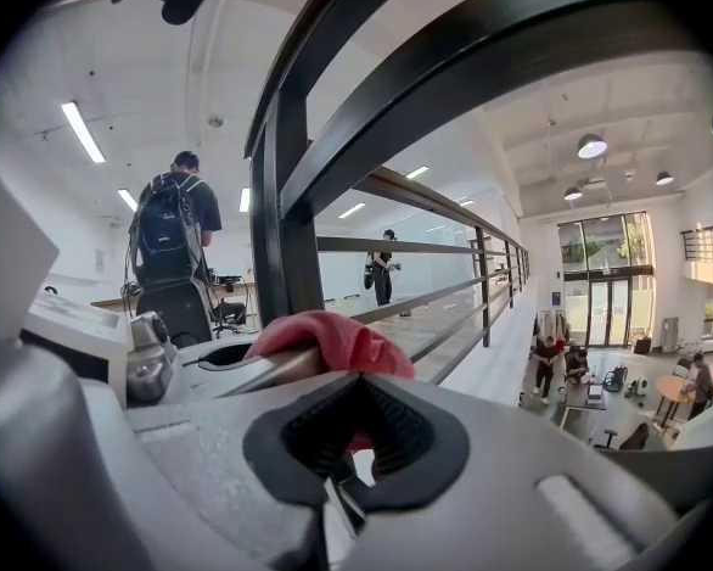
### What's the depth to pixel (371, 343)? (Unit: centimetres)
11.8

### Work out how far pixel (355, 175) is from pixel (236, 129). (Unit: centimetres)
365.7

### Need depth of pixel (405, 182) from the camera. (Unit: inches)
20.5

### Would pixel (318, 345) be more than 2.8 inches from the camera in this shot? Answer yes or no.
Yes

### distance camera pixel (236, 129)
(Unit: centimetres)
209.9

